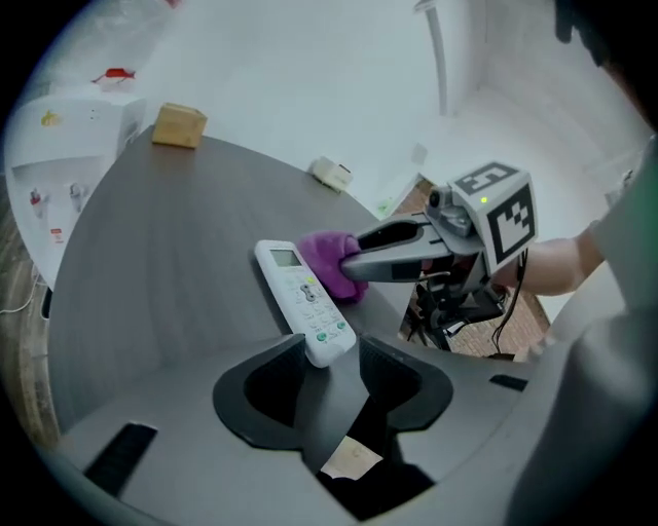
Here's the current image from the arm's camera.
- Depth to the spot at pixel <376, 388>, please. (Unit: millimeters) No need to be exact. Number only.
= 73
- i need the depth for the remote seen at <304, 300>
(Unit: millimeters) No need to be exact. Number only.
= 125
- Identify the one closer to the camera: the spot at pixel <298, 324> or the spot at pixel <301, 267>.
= spot at pixel <298, 324>
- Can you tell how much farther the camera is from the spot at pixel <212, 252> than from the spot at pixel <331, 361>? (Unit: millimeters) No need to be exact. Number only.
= 23
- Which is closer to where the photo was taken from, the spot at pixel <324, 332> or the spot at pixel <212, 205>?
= spot at pixel <324, 332>
